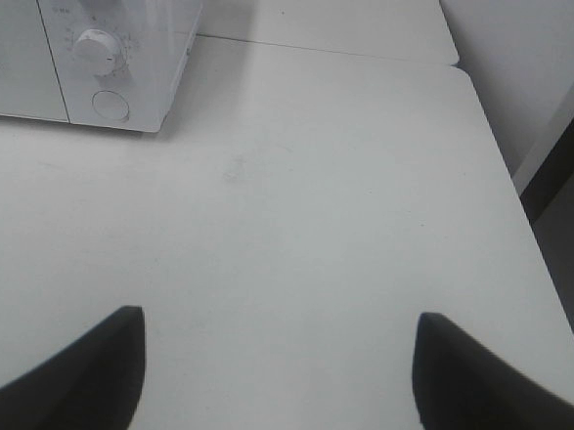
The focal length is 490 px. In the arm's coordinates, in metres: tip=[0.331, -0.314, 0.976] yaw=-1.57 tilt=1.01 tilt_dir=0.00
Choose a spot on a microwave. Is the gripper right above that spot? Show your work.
Microwave: at (91, 63)
Spot straight below the gripper: below the picture
Offset right in the picture ≈ -0.167 m
Offset up in the picture ≈ 0.329 m
Picture right, in the arm's axes = (cos(yaw), sin(yaw)) = (cos(-1.57), sin(-1.57)) = (0.001, -1.000)
Picture up, in the arm's axes = (-sin(yaw), cos(yaw)) = (1.000, 0.001)
Move = offset right · picture right + offset up · picture up = -0.167 · (0.001, -1.000) + 0.329 · (1.000, 0.001) = (0.329, 0.167) m
Goal = tip + move = (0.331, -0.314) + (0.329, 0.167) = (0.660, -0.147) m
Distance to move = √(0.329² + 0.167²) = 0.369 m
Lined up (within 0.02 m)? 0.369 ≥ 0.02, so no
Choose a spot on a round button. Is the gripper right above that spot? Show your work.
Round button: at (110, 105)
Spot straight below the gripper: below the picture
Offset right in the picture ≈ -0.166 m
Offset up in the picture ≈ 0.340 m
Picture right, in the arm's axes = (cos(yaw), sin(yaw)) = (cos(-1.57), sin(-1.57)) = (0.001, -1.000)
Picture up, in the arm's axes = (-sin(yaw), cos(yaw)) = (1.000, 0.001)
Move = offset right · picture right + offset up · picture up = -0.166 · (0.001, -1.000) + 0.340 · (1.000, 0.001) = (0.340, 0.166) m
Goal = tip + move = (0.331, -0.314) + (0.340, 0.166) = (0.671, -0.148) m
Distance to move = √(0.340² + 0.166²) = 0.378 m
Lined up (within 0.02 m)? 0.378 ≥ 0.02, so no
